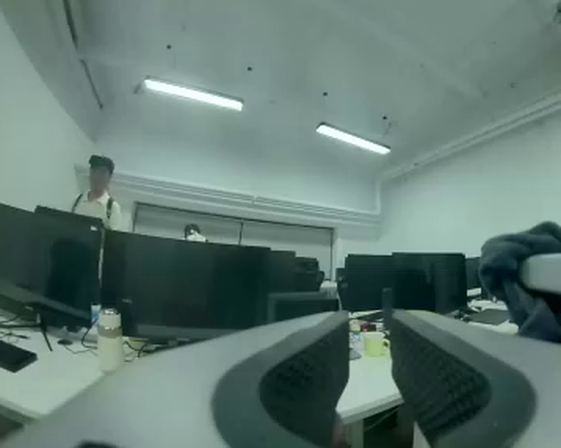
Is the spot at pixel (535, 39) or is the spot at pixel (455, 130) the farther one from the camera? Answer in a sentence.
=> Between the spot at pixel (535, 39) and the spot at pixel (455, 130), the greater distance from the camera belongs to the spot at pixel (455, 130).
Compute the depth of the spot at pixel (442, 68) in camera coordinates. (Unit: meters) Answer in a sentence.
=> From the viewpoint of this photo, the spot at pixel (442, 68) is 1.95 m away.
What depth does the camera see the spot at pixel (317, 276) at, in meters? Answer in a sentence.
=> The distance from the camera to the spot at pixel (317, 276) comes out to 3.50 m.
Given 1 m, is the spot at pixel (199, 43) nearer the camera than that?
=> no
